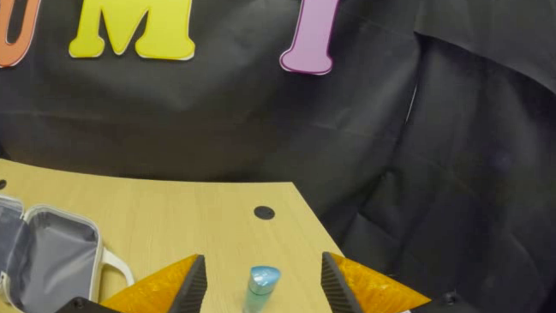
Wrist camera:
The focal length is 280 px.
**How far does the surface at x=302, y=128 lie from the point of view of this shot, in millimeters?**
811 mm

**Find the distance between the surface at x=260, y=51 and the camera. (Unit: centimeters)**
65.5 cm

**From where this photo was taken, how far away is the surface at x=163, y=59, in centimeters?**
59.9 cm

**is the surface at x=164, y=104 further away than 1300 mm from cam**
No

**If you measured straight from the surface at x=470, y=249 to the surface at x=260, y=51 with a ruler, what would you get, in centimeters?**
93.0 cm

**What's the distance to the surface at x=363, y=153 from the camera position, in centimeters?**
93.6 cm

